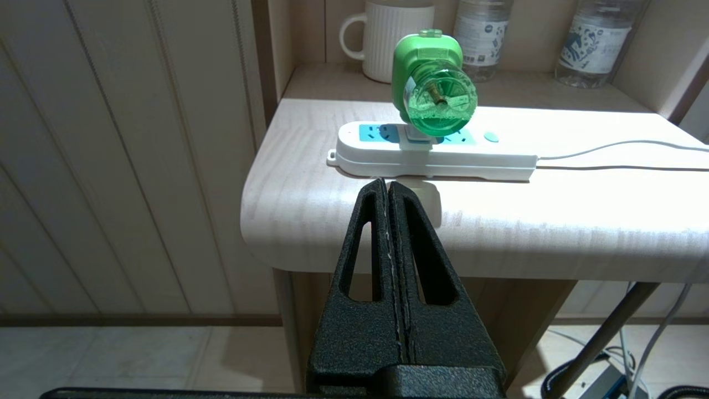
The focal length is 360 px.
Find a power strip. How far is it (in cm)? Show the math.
Position in the image: (437, 157)
Opposite edges: (336, 148), (535, 153)
Size in pixels = sqrt((535 - 336)^2 + (153 - 148)^2) = 199 px
Real size: about 16.1 cm
Distance from the camera = focal length * real size / size in pixels = 360 * 16.1 / 199 = 29.1 cm
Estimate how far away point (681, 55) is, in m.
0.41
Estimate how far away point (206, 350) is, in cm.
93.3
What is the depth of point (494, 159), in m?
0.29
